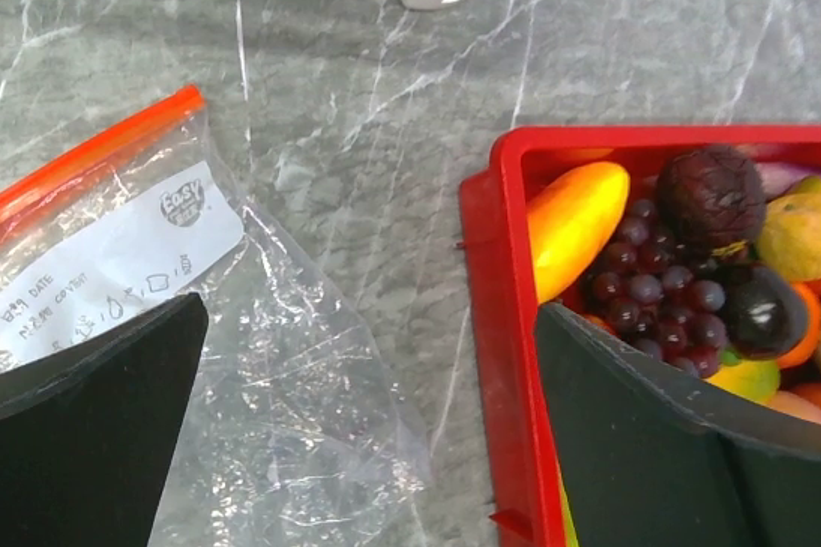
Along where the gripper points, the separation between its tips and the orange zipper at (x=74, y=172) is 12.1 centimetres.
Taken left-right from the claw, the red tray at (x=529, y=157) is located 8.3 centimetres to the right.
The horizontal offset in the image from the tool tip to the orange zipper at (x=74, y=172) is 14.8 centimetres to the left.
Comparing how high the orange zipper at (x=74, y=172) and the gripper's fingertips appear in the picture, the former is higher.
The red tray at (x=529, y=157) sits 33.9 centimetres from the camera.
